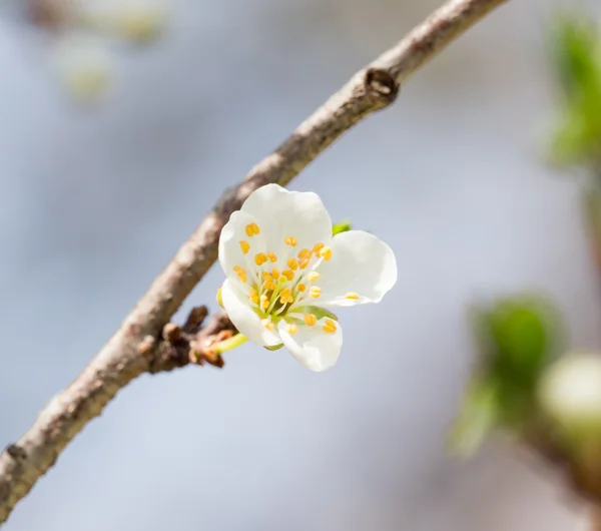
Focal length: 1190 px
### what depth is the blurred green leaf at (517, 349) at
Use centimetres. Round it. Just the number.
17

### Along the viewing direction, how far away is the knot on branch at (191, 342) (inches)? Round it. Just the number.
5

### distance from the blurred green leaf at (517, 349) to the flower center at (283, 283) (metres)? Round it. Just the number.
0.04

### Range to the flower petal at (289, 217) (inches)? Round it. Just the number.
5

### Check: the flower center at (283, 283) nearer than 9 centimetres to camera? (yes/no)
No

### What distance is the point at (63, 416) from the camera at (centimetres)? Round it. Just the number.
13

